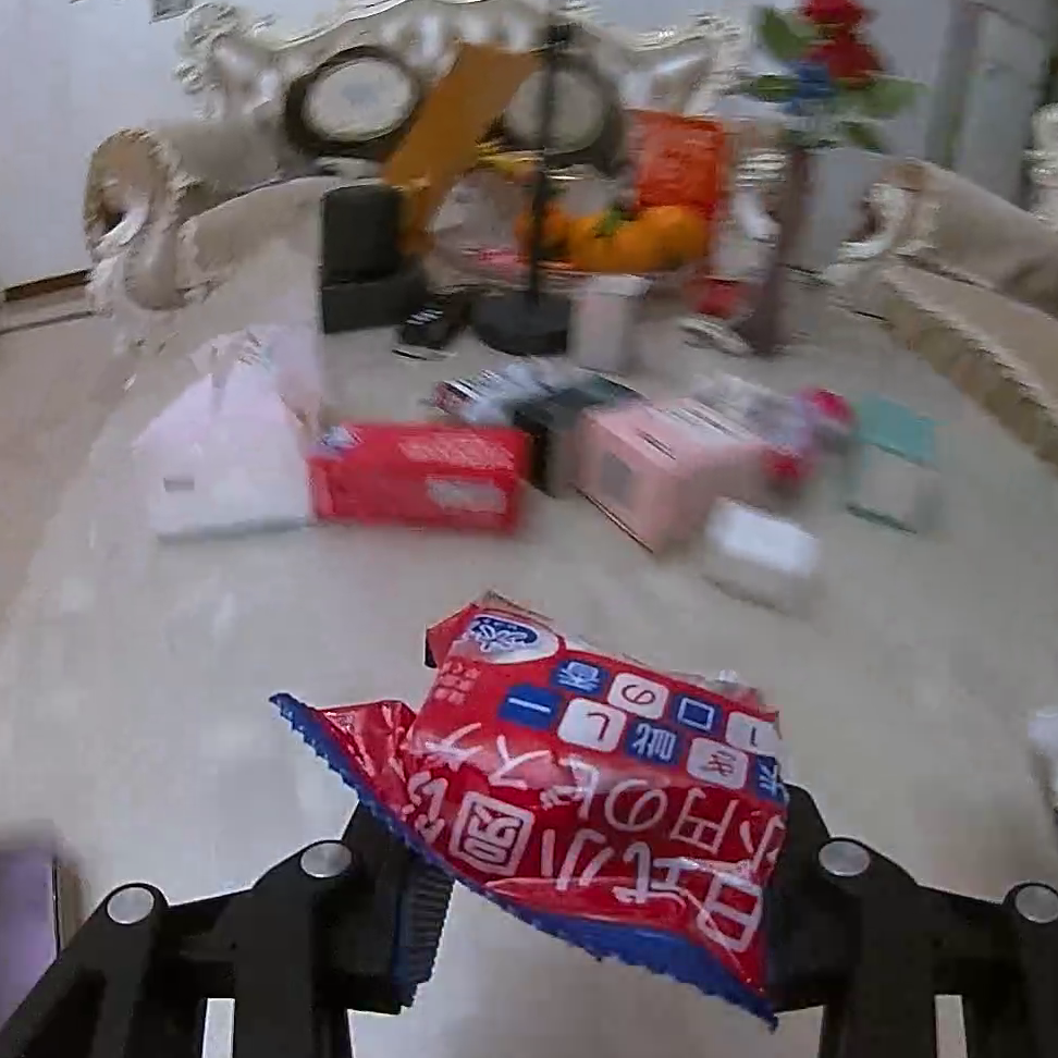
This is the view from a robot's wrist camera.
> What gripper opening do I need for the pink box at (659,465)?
9.9 centimetres
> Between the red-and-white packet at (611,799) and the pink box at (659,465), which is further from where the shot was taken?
the pink box
